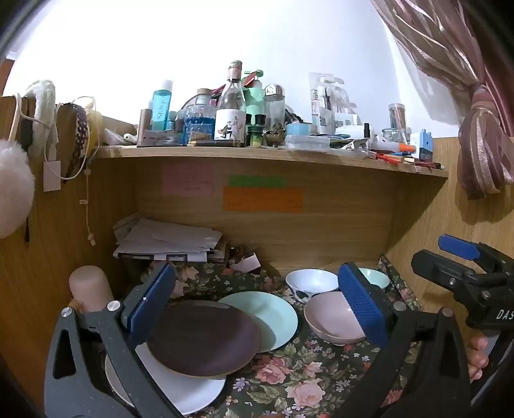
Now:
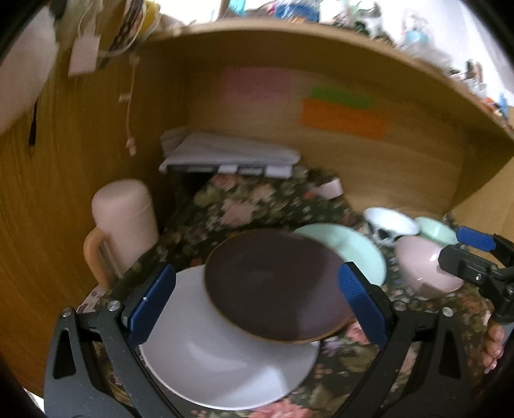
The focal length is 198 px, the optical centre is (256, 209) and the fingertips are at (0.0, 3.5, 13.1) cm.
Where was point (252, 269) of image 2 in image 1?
[182, 329]
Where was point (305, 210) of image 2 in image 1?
[226, 283]
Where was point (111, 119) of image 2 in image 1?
[76, 219]
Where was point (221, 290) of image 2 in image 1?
[160, 346]
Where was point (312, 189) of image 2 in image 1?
[231, 265]
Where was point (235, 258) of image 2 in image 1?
[170, 322]
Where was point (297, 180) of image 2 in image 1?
[215, 261]
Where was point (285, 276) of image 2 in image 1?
[206, 334]
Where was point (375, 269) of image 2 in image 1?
[288, 327]
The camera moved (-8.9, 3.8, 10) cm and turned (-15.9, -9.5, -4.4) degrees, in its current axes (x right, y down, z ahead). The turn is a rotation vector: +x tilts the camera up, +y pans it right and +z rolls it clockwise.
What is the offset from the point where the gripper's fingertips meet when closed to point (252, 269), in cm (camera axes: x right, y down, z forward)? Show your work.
In image 1: (182, 329)
Lens distortion: too large to triangulate
Depth ≈ 25.9 cm
Right of the camera ≈ -0.5 cm
Down from the camera ≈ 8.2 cm
From the fingertips = (right, down, depth) - fingertips = (-0.5, 8.2, 25.9) - (0.0, 3.5, 13.1) = (-0.5, 4.7, 12.8) cm
Would closing now pinch that exact spot? no
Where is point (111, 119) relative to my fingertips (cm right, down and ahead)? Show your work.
In image 1: (76, 219)
Lens distortion: too large to triangulate
Depth ≈ 18.2 cm
Right of the camera ≈ -18.4 cm
Down from the camera ≈ -11.5 cm
From the fingertips = (right, down, depth) - fingertips = (-18.4, -11.5, 18.2) - (0.0, 3.5, 13.1) = (-18.4, -15.0, 5.1) cm
Would closing now pinch that exact spot? no
